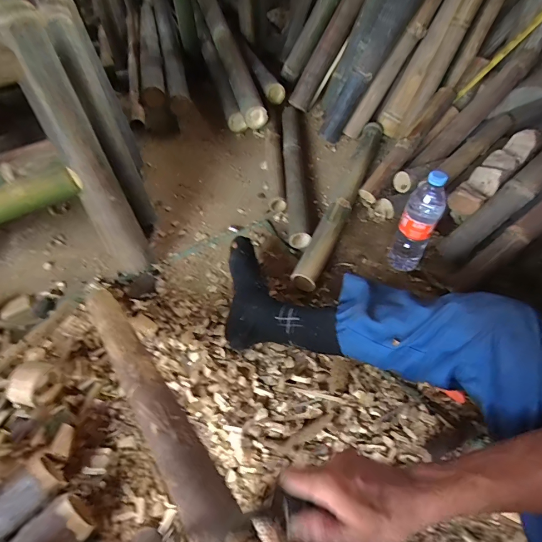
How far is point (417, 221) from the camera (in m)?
0.731
